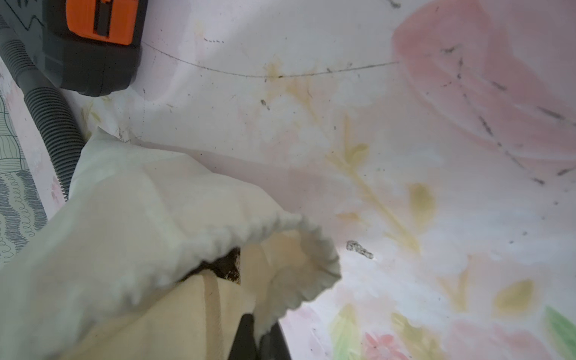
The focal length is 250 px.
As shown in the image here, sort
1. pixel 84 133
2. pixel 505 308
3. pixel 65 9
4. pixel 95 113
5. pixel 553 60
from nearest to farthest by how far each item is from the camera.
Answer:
pixel 553 60
pixel 505 308
pixel 65 9
pixel 95 113
pixel 84 133

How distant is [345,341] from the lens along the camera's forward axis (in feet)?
0.641

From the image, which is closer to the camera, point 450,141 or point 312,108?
point 450,141

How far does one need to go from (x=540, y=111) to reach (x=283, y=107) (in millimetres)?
124

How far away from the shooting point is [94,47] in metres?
0.193

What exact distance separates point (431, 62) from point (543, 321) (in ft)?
0.419

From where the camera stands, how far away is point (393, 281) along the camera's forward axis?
0.167 m

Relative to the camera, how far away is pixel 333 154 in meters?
0.167

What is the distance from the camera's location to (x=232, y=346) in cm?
7.4

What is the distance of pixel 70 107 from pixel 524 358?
1.766 feet

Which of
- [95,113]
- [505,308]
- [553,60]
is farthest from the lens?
[95,113]

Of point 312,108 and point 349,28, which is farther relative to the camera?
point 312,108

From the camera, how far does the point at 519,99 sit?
0.123m

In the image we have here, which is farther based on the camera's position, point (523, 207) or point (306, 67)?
point (306, 67)

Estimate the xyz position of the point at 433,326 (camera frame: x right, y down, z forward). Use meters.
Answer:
(0.085, 0.082, 0.162)

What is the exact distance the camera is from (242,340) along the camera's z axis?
0.076m

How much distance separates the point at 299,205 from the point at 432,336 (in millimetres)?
108

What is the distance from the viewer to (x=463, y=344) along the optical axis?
0.156 m

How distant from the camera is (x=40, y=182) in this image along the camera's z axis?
1.736 ft

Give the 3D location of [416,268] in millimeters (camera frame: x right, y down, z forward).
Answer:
(74, 48, 159)

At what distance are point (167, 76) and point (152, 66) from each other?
25 mm

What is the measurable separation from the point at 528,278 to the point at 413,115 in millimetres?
90

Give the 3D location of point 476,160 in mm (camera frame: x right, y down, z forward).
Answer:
(89, -9, 135)
